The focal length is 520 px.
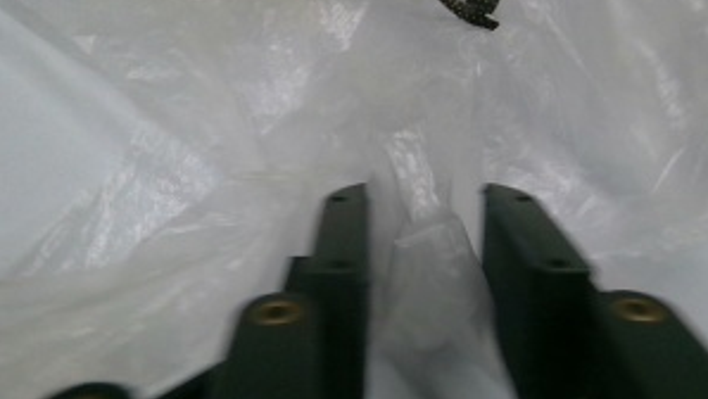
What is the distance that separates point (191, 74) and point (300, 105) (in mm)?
31

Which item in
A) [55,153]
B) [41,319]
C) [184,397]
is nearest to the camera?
[184,397]

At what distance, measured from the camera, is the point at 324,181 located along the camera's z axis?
0.11 m

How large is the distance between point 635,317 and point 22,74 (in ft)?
0.47

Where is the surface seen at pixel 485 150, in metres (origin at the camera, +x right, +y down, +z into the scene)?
(0.031, -0.011, 0.119)

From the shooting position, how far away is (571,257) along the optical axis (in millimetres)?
72

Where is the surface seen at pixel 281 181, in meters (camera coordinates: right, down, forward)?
(-0.015, -0.004, 0.113)

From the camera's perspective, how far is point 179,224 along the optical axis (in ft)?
0.35

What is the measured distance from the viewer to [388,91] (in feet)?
0.43

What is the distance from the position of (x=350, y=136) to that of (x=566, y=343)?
0.220ft

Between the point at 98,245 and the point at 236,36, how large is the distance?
7.0 cm

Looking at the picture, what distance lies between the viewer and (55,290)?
0.323 feet

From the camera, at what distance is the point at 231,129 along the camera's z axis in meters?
0.12

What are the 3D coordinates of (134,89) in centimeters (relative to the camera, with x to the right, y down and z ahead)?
(-5.5, -2.8, 13.1)

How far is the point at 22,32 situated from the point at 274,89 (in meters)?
0.07

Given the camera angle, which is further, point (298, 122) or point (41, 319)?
point (298, 122)

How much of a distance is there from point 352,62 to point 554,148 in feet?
0.19

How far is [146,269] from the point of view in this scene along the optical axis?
9.9cm

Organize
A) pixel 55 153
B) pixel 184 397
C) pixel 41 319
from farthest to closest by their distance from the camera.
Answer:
pixel 55 153 > pixel 41 319 > pixel 184 397

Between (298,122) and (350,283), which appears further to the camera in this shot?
(298,122)

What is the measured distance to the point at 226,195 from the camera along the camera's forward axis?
110 mm

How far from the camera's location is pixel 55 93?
12.9 centimetres

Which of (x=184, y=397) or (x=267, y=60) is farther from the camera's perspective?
(x=267, y=60)
